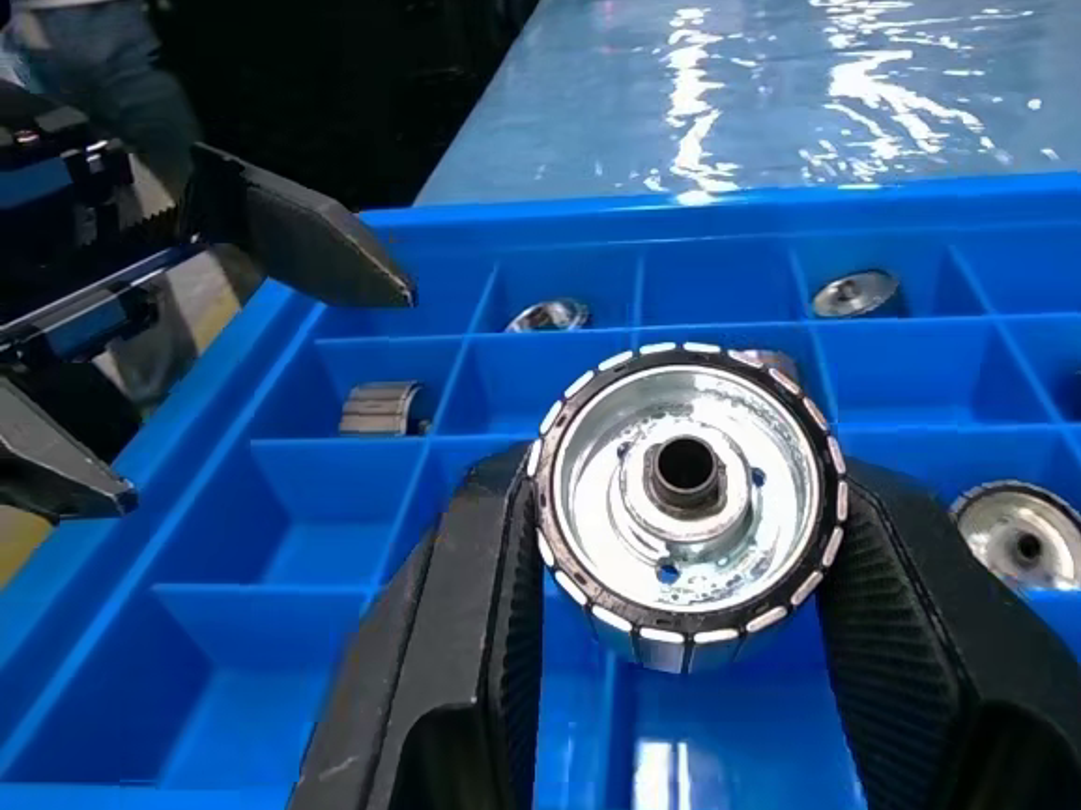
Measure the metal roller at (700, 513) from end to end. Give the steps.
True size ≈ 3.8 cm
Endpoints: (592, 370), (782, 620)
Size in the image = √((782 − 592)² + (620 − 370)²) = 314 px
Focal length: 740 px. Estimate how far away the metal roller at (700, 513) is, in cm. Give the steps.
Depth = focal length × true size / size in the image = 740 × 3.8 / 314 = 9.0 cm
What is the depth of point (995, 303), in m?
0.26
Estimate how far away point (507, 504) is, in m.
0.08
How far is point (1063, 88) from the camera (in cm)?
47.0
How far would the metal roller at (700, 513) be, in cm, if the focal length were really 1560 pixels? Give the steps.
Depth = focal length × true size / size in the image = 1560 × 3.8 / 314 = 18.9 cm
